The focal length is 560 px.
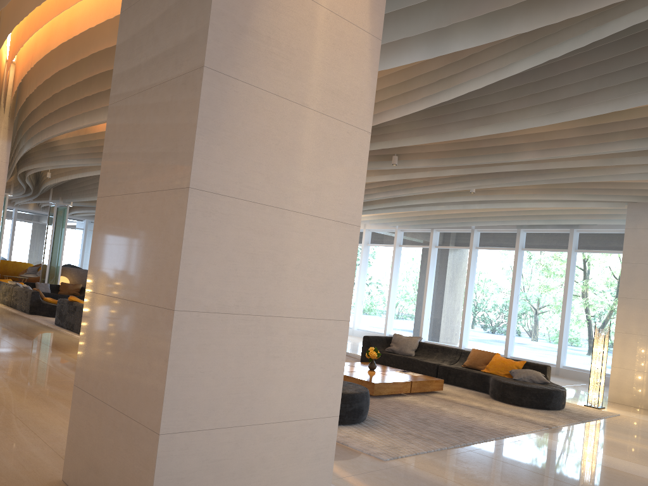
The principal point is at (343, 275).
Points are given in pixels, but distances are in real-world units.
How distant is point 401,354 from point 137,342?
8367mm

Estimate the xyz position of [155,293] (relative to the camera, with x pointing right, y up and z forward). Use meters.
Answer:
(-1.00, -0.10, 2.99)

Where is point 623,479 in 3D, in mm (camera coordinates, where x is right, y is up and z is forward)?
(2583, -1886, 5173)

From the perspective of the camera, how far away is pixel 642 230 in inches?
391

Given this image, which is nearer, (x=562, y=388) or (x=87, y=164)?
(x=562, y=388)

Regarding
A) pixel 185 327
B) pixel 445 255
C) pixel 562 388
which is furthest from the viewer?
pixel 445 255

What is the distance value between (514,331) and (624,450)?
26.8ft

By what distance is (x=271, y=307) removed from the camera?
3.24 metres

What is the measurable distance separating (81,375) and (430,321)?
44.0 ft

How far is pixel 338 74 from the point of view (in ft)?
11.4

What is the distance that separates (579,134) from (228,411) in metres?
5.81

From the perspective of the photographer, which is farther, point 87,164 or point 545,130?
point 87,164

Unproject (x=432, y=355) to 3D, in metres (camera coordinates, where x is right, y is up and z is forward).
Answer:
(1.72, -1.54, 10.82)

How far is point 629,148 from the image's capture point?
21.9ft

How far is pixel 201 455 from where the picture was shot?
298 centimetres

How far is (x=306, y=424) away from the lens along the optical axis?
3.48 m

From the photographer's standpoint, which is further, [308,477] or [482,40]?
[482,40]

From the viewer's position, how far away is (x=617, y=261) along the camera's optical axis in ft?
41.8

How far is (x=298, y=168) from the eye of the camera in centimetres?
331

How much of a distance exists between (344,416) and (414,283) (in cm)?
1124

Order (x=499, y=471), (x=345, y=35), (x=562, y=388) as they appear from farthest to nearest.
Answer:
(x=562, y=388)
(x=499, y=471)
(x=345, y=35)

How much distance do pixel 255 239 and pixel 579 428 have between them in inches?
235

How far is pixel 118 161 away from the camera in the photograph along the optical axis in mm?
3533
